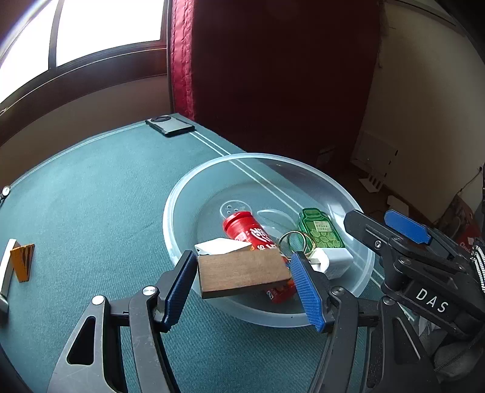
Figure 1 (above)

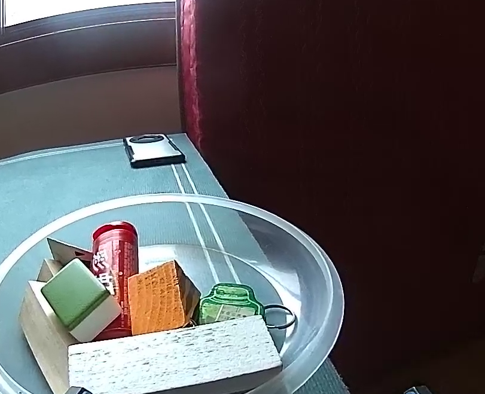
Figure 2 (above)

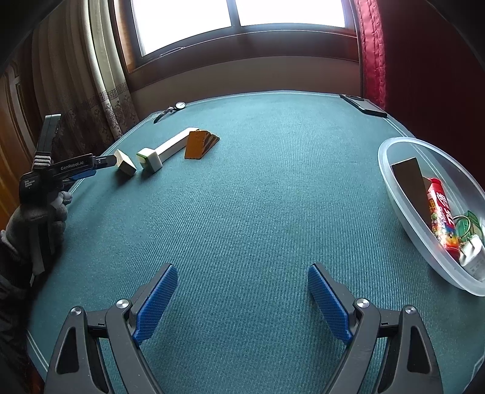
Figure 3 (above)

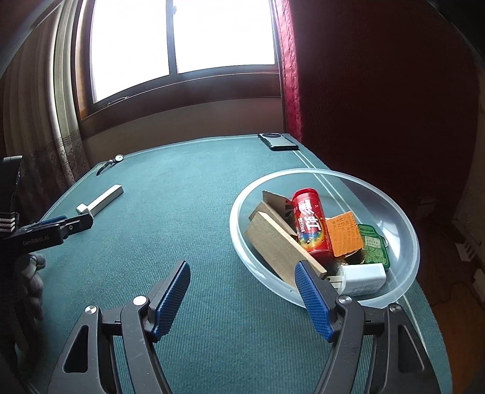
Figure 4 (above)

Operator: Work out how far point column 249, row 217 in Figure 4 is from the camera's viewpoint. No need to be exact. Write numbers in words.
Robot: two hundred twenty-one millimetres
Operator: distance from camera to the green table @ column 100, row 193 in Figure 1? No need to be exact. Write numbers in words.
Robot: two hundred fifteen millimetres
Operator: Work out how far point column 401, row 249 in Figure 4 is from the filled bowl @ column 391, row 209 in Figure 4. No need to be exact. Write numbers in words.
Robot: sixty-four millimetres
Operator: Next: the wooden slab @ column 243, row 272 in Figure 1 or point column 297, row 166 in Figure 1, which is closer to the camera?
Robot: the wooden slab @ column 243, row 272 in Figure 1
